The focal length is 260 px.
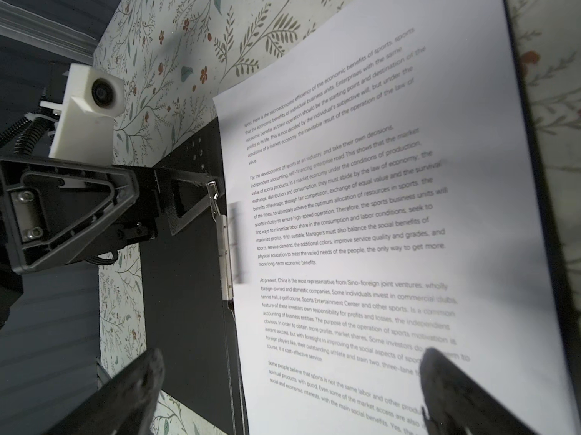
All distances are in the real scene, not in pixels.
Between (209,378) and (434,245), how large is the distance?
0.894 ft

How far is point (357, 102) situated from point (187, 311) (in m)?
0.290

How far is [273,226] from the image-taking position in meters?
0.215

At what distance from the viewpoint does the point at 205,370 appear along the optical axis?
294mm

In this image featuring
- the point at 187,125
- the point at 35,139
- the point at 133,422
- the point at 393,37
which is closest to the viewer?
the point at 133,422

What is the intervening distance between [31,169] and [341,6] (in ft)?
0.703

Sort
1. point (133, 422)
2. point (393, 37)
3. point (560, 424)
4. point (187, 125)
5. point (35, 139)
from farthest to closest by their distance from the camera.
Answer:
point (187, 125), point (35, 139), point (393, 37), point (560, 424), point (133, 422)

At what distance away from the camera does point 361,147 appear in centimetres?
16.3

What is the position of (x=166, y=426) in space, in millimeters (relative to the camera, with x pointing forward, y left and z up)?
(374, 178, -282)

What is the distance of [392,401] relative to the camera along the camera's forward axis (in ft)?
0.501

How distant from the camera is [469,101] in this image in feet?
0.409

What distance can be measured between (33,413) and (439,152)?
0.899 m

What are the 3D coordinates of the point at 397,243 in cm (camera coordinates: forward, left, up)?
(14.9, -6.2, -1.4)

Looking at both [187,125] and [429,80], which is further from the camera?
[187,125]

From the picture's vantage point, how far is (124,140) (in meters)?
0.479

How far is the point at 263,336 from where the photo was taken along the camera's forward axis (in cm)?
22.5

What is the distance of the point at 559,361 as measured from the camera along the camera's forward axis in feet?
0.346

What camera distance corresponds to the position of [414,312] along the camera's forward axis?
0.143 meters

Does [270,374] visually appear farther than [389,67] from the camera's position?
Yes

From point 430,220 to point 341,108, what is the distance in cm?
8.8

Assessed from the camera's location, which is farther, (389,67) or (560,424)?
(389,67)

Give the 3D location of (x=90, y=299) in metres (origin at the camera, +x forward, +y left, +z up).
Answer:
(0.656, 0.503, -0.194)

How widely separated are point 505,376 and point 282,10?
265 mm
